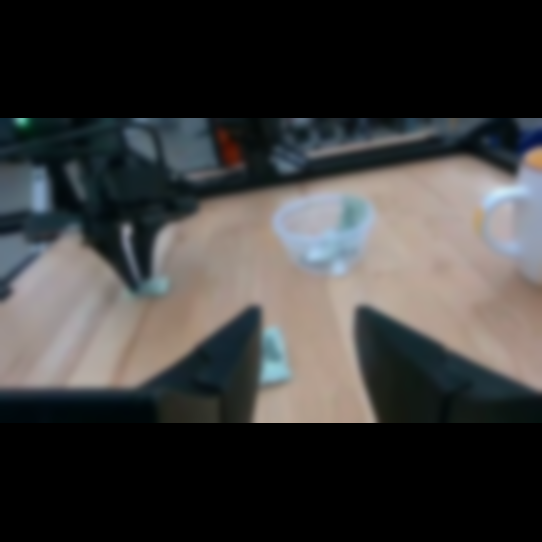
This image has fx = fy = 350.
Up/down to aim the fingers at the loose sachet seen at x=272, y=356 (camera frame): down
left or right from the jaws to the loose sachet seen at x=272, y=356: left
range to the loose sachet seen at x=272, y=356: 0.27 m
